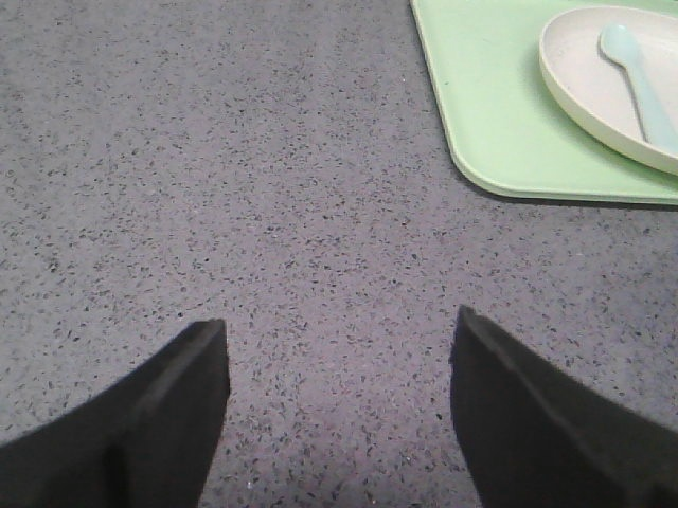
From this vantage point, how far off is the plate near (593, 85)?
399mm
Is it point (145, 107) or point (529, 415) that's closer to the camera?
point (529, 415)
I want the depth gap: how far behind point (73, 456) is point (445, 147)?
272mm
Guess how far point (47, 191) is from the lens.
274mm
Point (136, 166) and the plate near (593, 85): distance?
334mm
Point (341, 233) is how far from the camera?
280mm
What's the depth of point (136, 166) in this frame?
292mm
